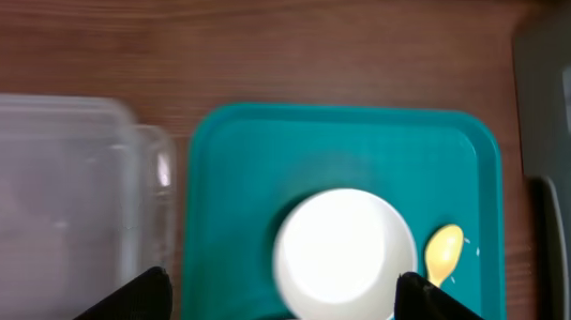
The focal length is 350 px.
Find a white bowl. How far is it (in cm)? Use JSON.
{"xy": [344, 243], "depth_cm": 33.2}
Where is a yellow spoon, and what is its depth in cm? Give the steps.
Position in the image: (445, 246)
Edge pixels: (425, 249), (459, 259)
Size in the image = sqrt((459 - 425)**2 + (259 - 249)**2) = 35 px
Real size ~ 3.5 cm
Distance = focal length * real size / size in the image = 350 * 3.5 / 35 = 35.0 cm
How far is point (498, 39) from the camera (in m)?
0.376
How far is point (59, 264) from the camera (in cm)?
31.5
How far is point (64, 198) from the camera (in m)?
0.321
